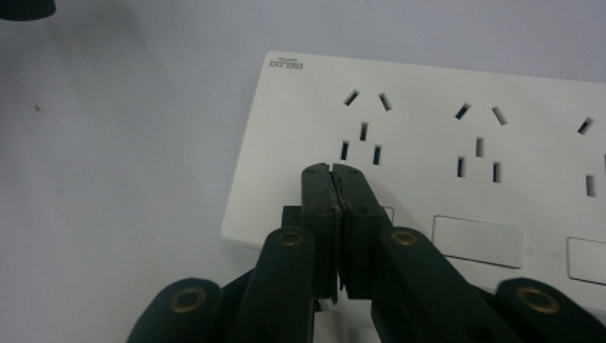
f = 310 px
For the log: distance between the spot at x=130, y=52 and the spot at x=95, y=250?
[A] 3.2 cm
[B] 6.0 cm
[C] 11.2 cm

[C]

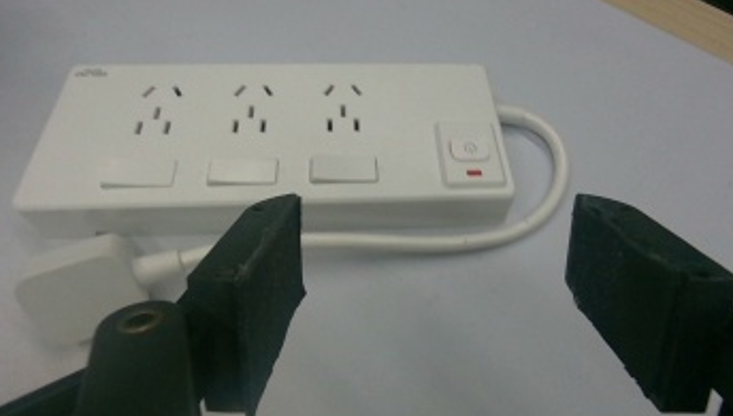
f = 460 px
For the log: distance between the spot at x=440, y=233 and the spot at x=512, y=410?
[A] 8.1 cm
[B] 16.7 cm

[A]

